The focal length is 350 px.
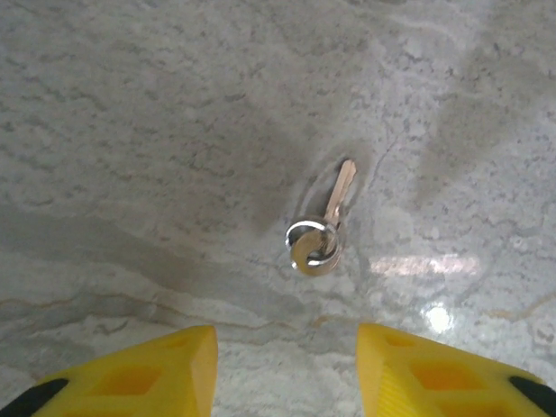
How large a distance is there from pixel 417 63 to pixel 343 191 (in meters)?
0.039

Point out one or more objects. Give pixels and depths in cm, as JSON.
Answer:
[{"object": "silver key", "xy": [325, 221], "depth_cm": 9.9}]

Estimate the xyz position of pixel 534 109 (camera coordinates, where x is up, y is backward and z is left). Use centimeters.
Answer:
(2.8, -9.8, -7.2)

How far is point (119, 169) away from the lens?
0.306 feet

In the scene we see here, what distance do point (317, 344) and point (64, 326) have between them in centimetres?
7.4

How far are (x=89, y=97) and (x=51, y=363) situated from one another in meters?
0.077

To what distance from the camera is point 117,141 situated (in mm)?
92

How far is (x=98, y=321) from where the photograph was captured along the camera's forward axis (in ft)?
0.331

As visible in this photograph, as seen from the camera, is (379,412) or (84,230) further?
(84,230)

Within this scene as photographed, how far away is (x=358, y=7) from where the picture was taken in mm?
89

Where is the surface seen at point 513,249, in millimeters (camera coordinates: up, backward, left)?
(-13, -106, -72)

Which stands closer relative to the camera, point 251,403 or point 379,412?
point 379,412

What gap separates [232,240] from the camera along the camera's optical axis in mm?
99

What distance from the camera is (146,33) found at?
8.7cm

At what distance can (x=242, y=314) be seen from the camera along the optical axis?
10.4cm

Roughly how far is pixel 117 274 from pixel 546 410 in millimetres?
98

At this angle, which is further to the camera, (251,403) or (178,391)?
(251,403)

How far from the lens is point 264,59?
0.090 m
